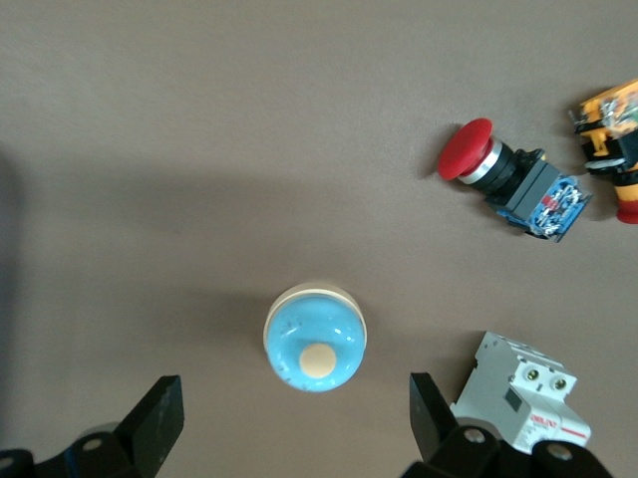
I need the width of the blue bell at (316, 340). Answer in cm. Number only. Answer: 6.0
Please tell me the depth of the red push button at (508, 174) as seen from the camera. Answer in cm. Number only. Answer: 20.6
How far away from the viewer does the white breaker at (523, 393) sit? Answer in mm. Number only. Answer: 210
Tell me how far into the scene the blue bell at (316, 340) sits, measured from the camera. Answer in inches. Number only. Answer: 8.4
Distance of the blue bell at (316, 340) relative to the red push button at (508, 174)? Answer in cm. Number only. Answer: 13.7
